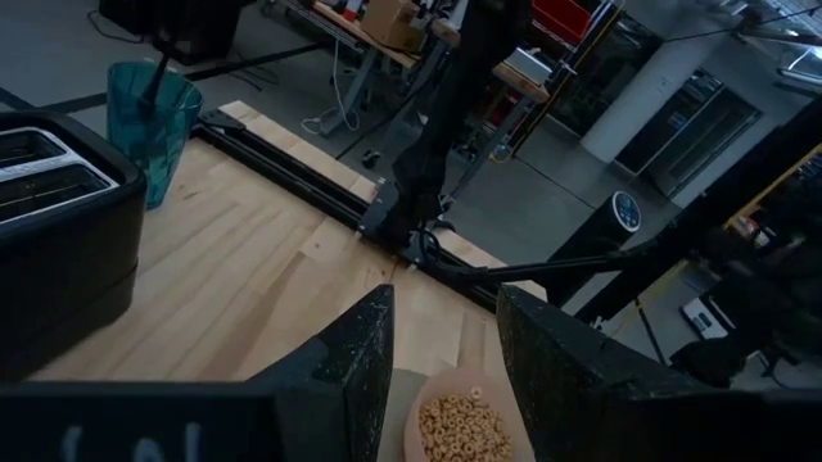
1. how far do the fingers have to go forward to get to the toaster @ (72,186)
20.1 centimeters from the fingertips.
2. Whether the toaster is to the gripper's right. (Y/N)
N
